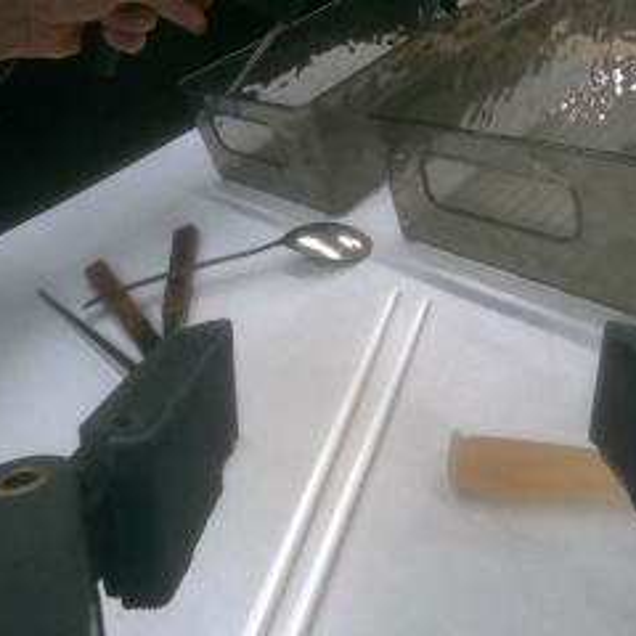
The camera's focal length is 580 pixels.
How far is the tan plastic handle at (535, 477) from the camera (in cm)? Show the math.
Real size ≈ 1.8 cm
Edges: (534, 497), (539, 445)
Size in the image = √((539 - 534)² + (497 - 445)²) = 52 px
Depth = focal length · real size / size in the image = 580 · 1.8 / 52 = 20.1 cm
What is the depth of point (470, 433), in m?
0.226
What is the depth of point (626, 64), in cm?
42.6
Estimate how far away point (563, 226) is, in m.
0.277
